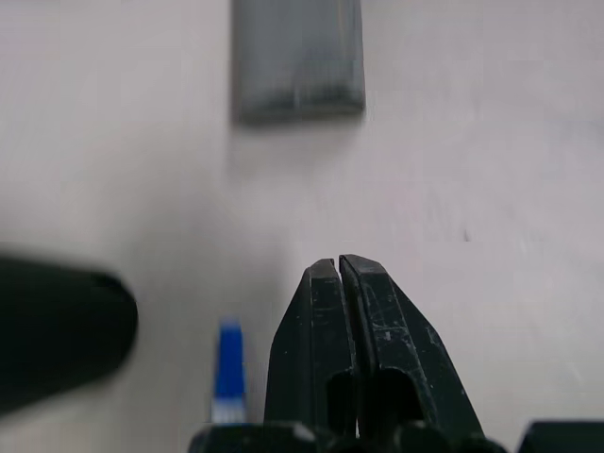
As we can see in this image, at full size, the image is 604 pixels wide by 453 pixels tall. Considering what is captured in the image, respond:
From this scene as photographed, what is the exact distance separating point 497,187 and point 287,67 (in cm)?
10.2

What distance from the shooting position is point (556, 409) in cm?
14.1

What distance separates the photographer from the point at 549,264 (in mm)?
148

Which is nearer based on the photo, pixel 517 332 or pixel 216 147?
pixel 517 332

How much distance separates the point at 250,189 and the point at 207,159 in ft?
0.09

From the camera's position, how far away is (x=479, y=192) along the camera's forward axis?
157 millimetres

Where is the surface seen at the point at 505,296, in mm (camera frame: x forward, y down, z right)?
(149, 27, 82)

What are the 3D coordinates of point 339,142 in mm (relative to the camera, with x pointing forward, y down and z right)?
(167, -39, 17)

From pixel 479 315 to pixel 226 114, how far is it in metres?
0.14

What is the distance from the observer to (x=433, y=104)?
0.538 ft

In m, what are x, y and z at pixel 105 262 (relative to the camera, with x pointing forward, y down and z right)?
(0.184, 0.016, -0.097)

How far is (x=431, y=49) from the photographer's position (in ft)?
0.55

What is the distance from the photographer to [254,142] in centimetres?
17.4

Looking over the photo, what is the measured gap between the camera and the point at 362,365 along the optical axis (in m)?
0.07

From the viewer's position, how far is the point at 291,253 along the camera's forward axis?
166 millimetres

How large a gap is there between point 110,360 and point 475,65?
0.686 feet

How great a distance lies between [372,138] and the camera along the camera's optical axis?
0.17 metres

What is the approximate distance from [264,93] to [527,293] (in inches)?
5.42

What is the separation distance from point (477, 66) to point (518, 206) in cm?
6.5
